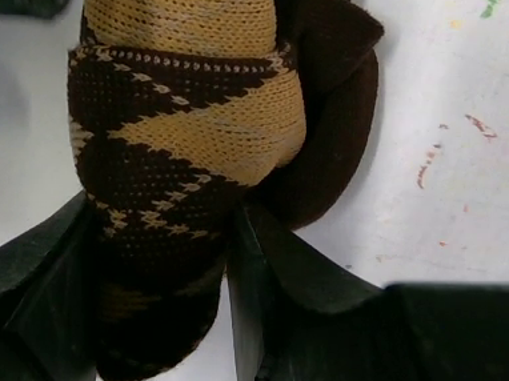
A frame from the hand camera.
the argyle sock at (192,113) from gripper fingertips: 5cm.
